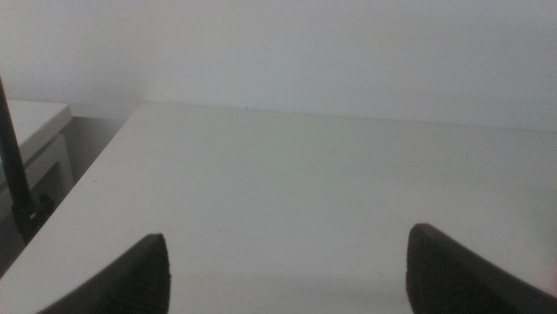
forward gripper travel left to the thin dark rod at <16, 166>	27.1 centimeters
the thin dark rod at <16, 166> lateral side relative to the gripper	left
